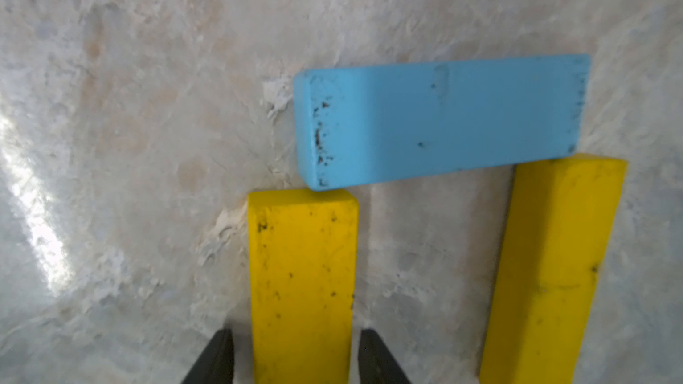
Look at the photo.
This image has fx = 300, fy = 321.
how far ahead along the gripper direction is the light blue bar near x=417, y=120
1.7 cm from the fingertips.
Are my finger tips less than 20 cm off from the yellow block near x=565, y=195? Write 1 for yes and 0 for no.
1
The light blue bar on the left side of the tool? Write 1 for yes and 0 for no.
0
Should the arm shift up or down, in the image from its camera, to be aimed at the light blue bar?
Up, in the camera frame.
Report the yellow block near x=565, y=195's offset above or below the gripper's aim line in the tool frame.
It's 3.9 cm up in the gripper's frame.
